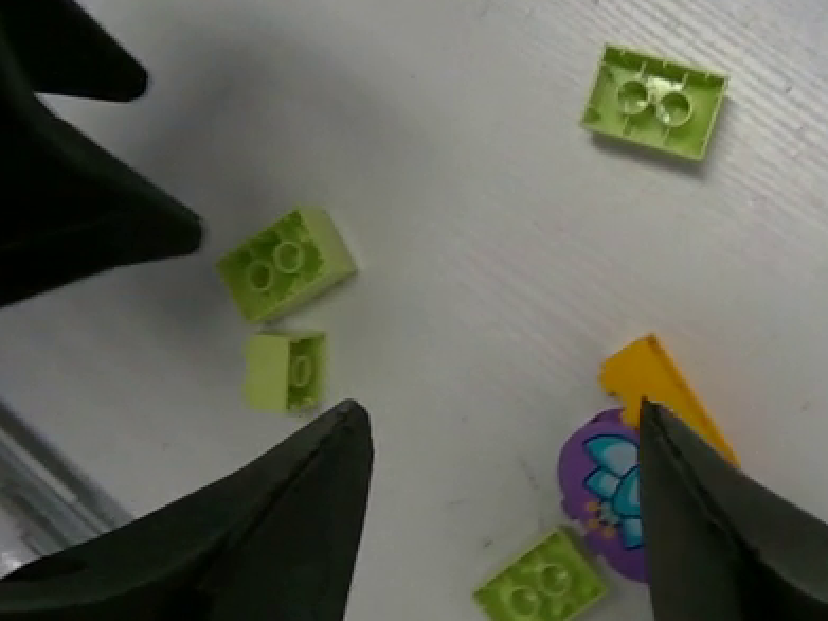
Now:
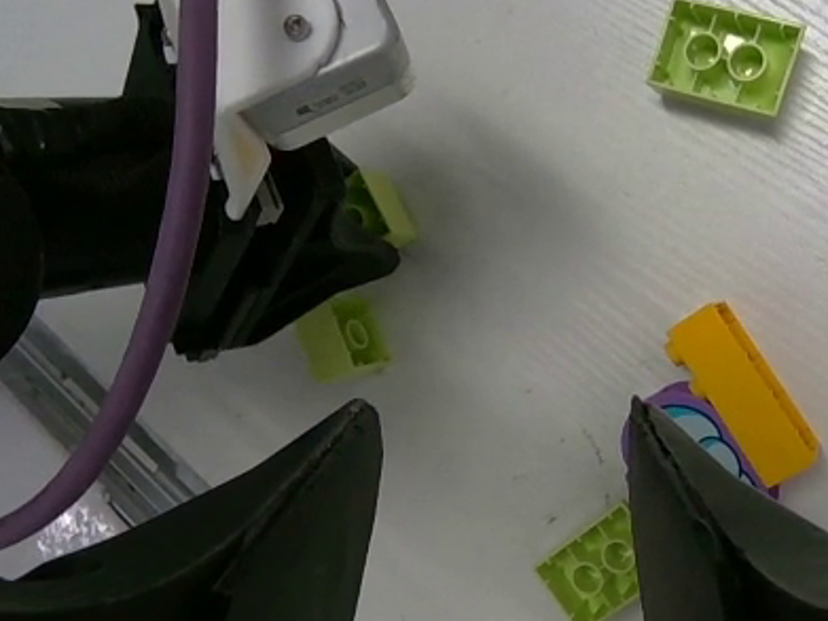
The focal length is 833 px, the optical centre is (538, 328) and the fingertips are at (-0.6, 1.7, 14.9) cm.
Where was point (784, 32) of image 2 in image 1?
[709, 81]
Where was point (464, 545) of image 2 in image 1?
[400, 571]
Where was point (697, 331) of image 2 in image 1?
[629, 362]
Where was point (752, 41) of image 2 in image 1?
[679, 88]
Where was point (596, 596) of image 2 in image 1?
[532, 618]
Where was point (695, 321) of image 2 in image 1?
[627, 352]
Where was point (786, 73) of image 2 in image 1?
[712, 119]
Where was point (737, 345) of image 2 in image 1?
[666, 375]
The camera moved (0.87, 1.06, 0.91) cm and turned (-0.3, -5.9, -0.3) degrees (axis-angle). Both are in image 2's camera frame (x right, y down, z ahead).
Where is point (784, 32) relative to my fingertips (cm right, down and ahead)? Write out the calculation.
Match in image 1: (709, 81)
Lens distortion: small
With the camera's turn undone = (709, 81) rotated by (0.3, 5.9, 0.3) degrees = (802, 71)
Disparity in y = 71 - 32 = 39 px
Pixels from centre = 71 - 328 = -257 px
Depth = (focal length · move down - pixels from centre · move ahead) / disparity = (833 · 1.06 - (-257) · 0.91) / 39 = (882.98 - (-233.87)) / 39 = 1116.85 / 39 = 28.6 cm
Right of the camera = (x - centre x) · depth / focal length = (784 - 538) · 28.6 / 833 = 8.4 cm
Down from the camera = (y - centre y) · depth / focal length = (32 - 328) · 28.6 / 833 = -10.2 cm
Offset = (right, down, depth) - fingertips = (8.4, -10.2, 28.6) - (-0.6, 1.7, 14.9) = (9.0, -11.9, 13.7) cm
Is that point where the fingertips would close? no
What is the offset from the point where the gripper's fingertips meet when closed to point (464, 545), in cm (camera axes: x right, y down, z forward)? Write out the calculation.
Match in image 1: (400, 571)
Lens distortion: small
With the camera's turn undone = (400, 571) rotated by (0.3, 5.9, 0.3) degrees = (486, 563)
Disparity in x = 486 - 464 = 22 px
Pixels from centre = 486 - 538 = -52 px
Depth = (focal length · move right - pixels from centre · move ahead) / disparity = (833 · 0.87 - (-52) · 0.91) / 22 = (724.71 - (-47.32)) / 22 = 772.03 / 22 = 35.1 cm
Right of the camera = (x - centre x) · depth / focal length = (464 - 538) · 35.1 / 833 = -3.1 cm
Down from the camera = (y - centre y) · depth / focal length = (545 - 328) · 35.1 / 833 = 9.1 cm
Offset = (right, down, depth) - fingertips = (-3.1, 9.1, 35.1) - (-0.6, 1.7, 14.9) = (-2.5, 7.4, 20.2) cm
Is that point where the fingertips would close? no
